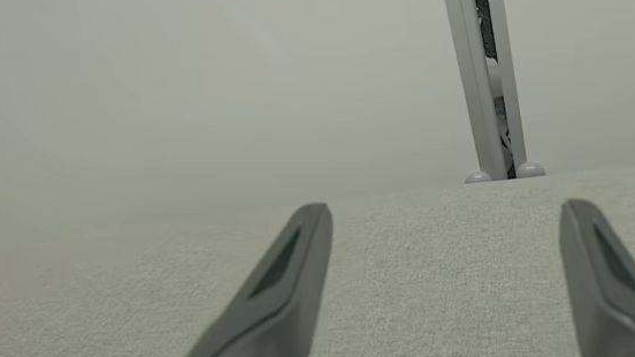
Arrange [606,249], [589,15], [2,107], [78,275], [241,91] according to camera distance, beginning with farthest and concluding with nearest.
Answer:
[2,107], [241,91], [589,15], [78,275], [606,249]

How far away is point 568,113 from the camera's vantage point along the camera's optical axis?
66.3 centimetres

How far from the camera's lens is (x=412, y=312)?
0.324 metres

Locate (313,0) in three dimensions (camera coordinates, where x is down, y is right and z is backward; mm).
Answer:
(-216, -6, -690)

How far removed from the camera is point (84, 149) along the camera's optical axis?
35.42 inches

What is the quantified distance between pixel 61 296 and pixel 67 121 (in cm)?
46.0

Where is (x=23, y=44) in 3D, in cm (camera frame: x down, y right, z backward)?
(-18.4, -39.1, -84.1)

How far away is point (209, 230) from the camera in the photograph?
1.710 ft

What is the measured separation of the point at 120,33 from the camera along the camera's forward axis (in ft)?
2.594

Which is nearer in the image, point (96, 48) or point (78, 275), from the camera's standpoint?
point (78, 275)

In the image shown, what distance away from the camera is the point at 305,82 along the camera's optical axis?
74.6 cm

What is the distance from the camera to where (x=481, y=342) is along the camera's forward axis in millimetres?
285

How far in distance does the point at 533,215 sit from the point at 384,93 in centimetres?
37.1

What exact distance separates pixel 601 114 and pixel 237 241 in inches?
18.08

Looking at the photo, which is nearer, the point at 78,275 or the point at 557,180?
the point at 557,180

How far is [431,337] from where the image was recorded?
300mm

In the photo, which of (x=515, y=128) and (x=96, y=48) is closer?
(x=515, y=128)

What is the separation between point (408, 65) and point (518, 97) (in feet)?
0.470

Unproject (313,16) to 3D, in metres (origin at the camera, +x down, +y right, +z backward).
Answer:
(-0.199, -0.006, -0.700)

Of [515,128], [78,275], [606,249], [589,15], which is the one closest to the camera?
[606,249]

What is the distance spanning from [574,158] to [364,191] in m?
0.288

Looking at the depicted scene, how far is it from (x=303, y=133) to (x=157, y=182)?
245 mm

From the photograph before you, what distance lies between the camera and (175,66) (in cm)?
79.0
